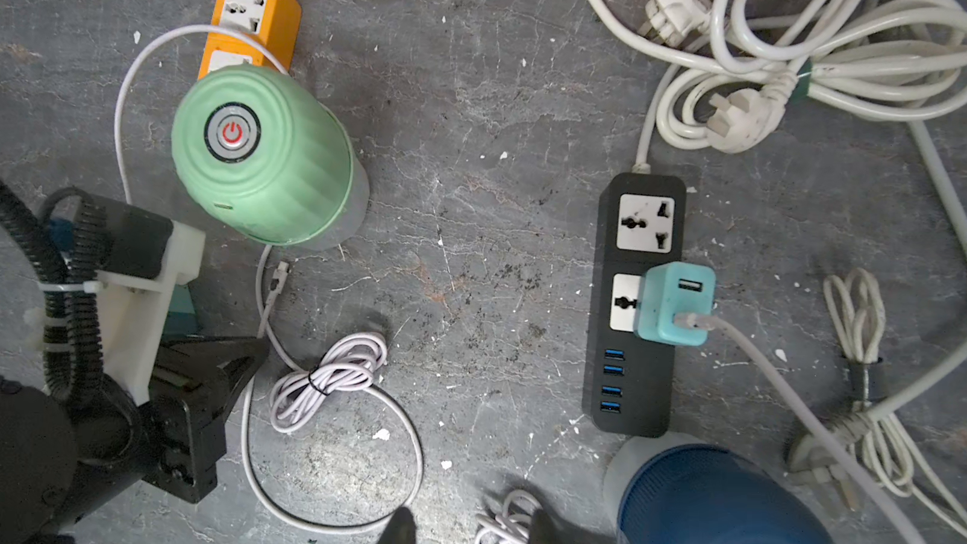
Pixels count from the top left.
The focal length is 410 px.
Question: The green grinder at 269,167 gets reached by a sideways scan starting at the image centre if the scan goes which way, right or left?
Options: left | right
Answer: left

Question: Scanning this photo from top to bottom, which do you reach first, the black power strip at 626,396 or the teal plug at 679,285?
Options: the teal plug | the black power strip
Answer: the teal plug

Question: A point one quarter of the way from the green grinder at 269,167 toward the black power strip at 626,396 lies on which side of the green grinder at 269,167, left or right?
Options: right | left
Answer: right

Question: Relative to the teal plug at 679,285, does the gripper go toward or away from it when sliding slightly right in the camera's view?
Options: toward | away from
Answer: toward

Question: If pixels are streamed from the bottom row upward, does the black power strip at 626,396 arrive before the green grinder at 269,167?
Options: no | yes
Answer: yes

